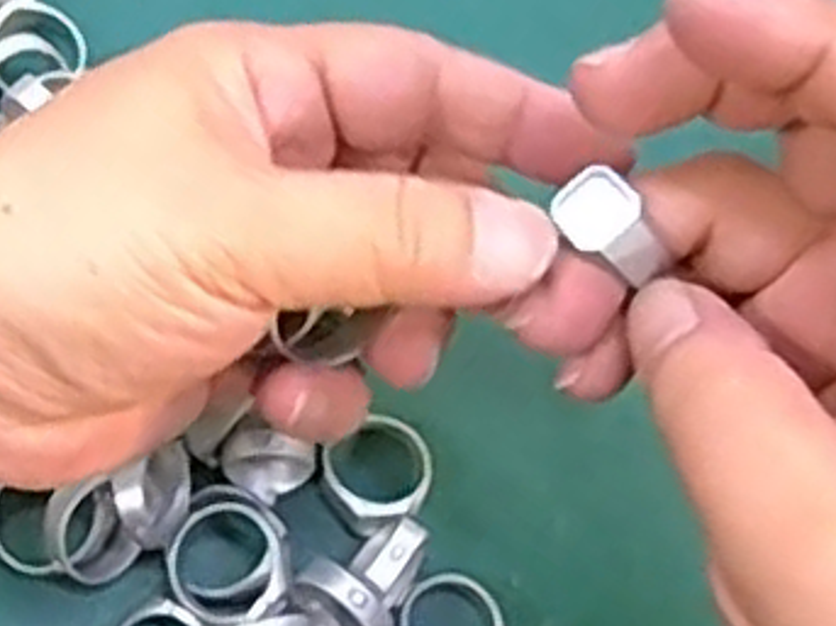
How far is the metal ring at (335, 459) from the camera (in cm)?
31.5
